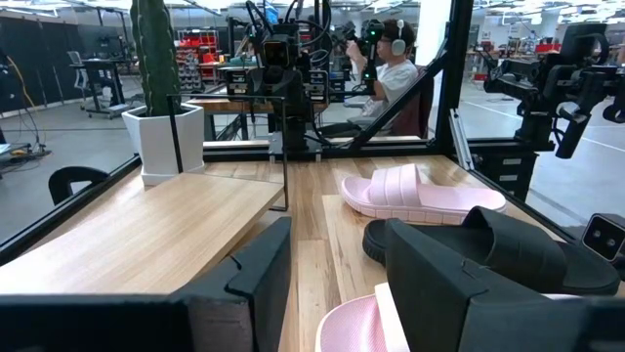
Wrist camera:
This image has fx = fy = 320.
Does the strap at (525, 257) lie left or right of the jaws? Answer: Right
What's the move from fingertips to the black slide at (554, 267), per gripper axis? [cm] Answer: 22.6 cm to the right, 13.3 cm down and 16.5 cm forward
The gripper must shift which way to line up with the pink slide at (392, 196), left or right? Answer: Right
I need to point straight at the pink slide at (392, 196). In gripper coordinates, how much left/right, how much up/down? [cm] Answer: 10.5 cm to the right and 13.1 cm down
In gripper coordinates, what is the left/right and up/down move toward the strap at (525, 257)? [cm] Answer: 20.5 cm to the right and 13.0 cm down
